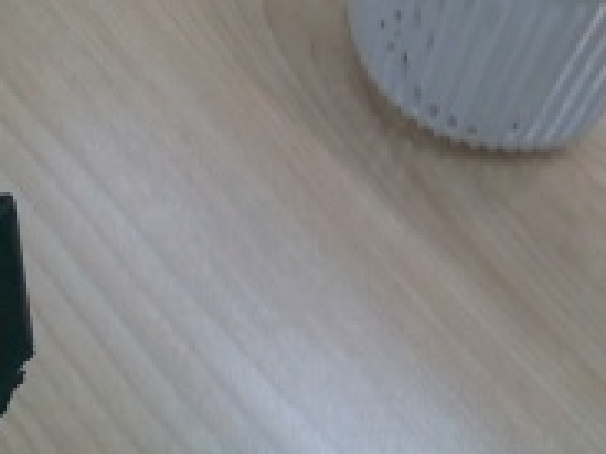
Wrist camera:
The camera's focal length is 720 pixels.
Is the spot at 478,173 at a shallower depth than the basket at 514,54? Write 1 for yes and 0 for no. 0
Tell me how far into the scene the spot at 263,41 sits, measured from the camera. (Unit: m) Looks like 0.280 metres.
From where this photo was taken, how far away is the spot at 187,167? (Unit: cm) Close to 24.8 centimetres.
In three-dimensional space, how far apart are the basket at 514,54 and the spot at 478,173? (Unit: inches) Close to 2.3 inches.
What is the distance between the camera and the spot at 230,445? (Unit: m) Maybe 0.204 metres.
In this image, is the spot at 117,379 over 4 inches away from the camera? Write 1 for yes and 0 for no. 1
